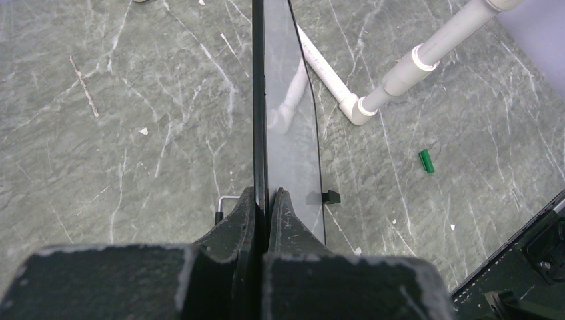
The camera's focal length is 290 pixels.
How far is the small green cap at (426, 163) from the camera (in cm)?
48.3
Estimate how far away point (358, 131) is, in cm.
48.2
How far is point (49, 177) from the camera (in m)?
0.366
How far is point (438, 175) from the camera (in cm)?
49.2
